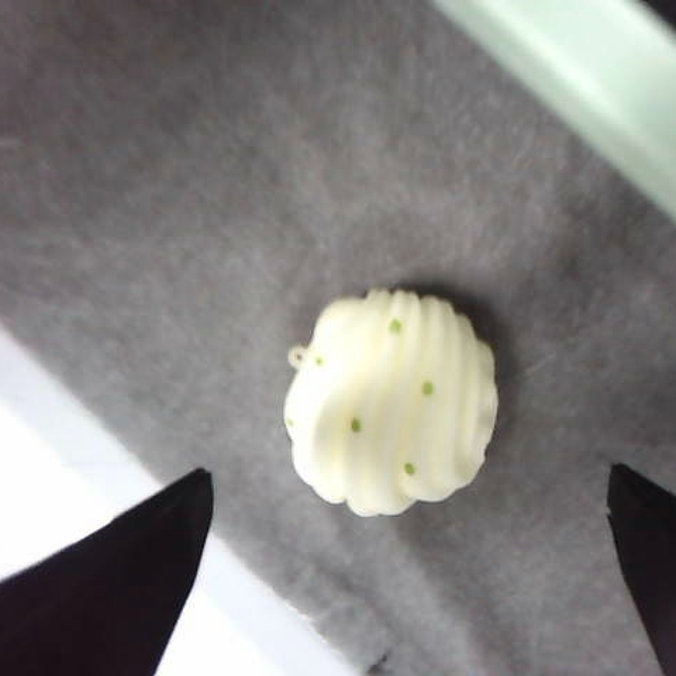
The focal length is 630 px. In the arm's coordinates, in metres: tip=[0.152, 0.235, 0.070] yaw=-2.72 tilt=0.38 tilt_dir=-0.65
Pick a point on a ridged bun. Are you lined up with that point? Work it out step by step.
Ridged bun: at (392, 400)
Spot straight below the gripper: (434, 457)
Error right in the picture ~ -0.010 m
Error up in the picture ~ 0.013 m
Picture right, in the arm's axes = (cos(yaw), sin(yaw)) = (cos(-2.72), sin(-2.72)) = (-0.912, -0.409)
Picture up, in the arm's axes = (-sin(yaw), cos(yaw)) = (0.409, -0.912)
Move = error right * picture right + error up * picture up = -0.010 * (-0.912, -0.409) + 0.013 * (0.409, -0.912) = (0.014, -0.008) m
Goal = tip + move = (0.152, 0.235) + (0.014, -0.008) = (0.166, 0.227) m
Distance to move = sqrt(0.014**2 + (-0.008)**2) = 0.016 m
Lined up (within 0.02 m)? 0.016 < 0.02, so yes
